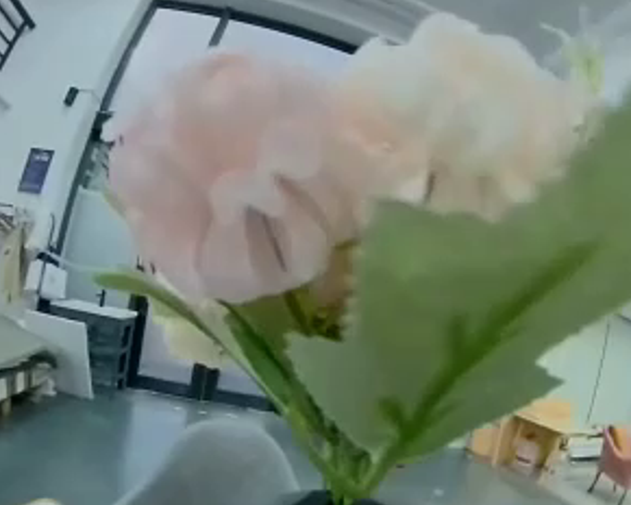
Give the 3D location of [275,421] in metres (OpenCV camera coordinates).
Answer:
(-0.415, 1.642, 2.923)

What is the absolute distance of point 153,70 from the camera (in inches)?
139.11

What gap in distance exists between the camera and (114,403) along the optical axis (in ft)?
7.912

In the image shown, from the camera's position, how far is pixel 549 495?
222.6 cm

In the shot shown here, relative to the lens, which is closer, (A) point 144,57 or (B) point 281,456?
(B) point 281,456

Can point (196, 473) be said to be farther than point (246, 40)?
No

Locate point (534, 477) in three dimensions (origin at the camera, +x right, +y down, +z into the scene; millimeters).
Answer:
(2448, 2382, 2616)

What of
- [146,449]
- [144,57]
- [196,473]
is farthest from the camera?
[144,57]

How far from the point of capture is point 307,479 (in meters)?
1.886

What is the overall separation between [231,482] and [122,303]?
9.624ft

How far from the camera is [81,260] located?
302.4 cm

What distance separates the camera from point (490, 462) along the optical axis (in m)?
2.828

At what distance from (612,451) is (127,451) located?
4.907 m

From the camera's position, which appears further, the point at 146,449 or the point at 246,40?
the point at 246,40

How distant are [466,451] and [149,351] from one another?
3643 millimetres

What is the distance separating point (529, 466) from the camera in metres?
2.900

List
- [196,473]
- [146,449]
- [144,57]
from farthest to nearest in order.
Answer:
[144,57], [146,449], [196,473]

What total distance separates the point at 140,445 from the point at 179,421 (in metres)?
0.573

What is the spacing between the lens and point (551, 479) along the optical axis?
8.623 ft

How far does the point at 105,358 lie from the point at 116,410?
0.650m

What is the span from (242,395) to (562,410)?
157.20 inches

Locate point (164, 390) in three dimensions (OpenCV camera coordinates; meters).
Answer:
(-1.559, 1.342, 2.961)

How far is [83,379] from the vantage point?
2.322 meters
